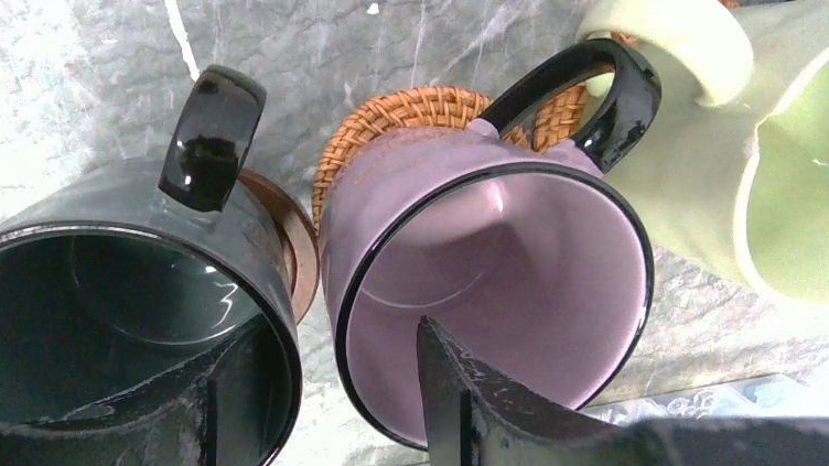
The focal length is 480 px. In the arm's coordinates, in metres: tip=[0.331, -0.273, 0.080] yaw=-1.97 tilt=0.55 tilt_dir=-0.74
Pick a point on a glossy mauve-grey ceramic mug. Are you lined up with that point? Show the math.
Glossy mauve-grey ceramic mug: pixel (481, 234)
Where the gripper would land: (345, 323)
Gap right in the image ≈ 0.066 m
Gap up in the image ≈ 0.010 m
Image right, in the arm's axes = (cos(yaw), sin(yaw)) = (cos(-1.97), sin(-1.97)) = (-0.389, -0.921)
Image up, in the arm's axes = (-sin(yaw), cos(yaw)) = (0.921, -0.389)
Move = gap right * image right + gap up * image up = 0.066 * (-0.389, -0.921) + 0.010 * (0.921, -0.389) = (-0.016, -0.065) m
Goal = tip + move = (0.331, -0.273) + (-0.016, -0.065) = (0.315, -0.338) m
Distance to move = sqrt((-0.016)^2 + (-0.065)^2) = 0.067 m
Lined up (within 0.02 m)? 0.067 >= 0.02, so no
